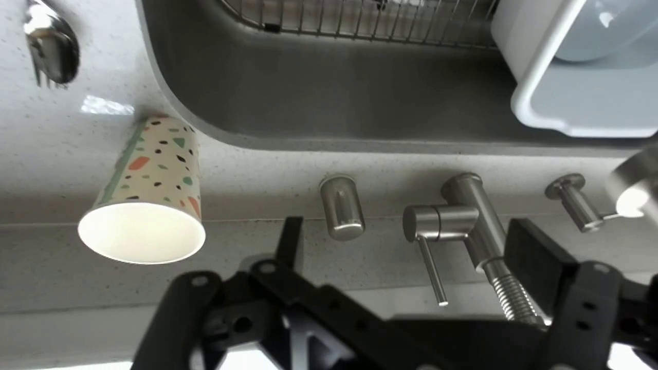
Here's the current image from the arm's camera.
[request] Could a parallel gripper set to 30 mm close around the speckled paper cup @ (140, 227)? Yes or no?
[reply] No
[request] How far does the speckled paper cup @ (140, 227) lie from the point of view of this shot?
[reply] Around 309 mm
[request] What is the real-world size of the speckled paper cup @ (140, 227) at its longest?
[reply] Around 120 mm
